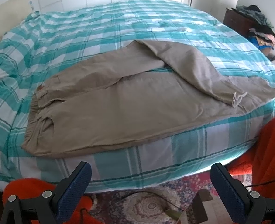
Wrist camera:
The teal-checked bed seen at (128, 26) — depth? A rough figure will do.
30 inches
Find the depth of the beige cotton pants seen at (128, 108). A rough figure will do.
15 inches
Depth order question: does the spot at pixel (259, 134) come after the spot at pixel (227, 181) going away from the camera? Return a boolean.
true
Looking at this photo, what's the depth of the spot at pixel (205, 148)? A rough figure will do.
13 inches
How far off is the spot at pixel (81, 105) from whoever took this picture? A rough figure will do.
15 inches
